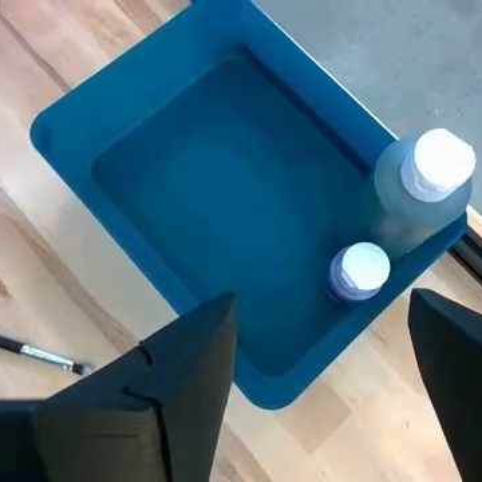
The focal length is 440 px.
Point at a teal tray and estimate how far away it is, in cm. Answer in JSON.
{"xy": [201, 201], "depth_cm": 35.3}
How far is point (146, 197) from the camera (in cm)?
35.2
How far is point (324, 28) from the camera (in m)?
1.365
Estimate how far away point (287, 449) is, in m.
0.311
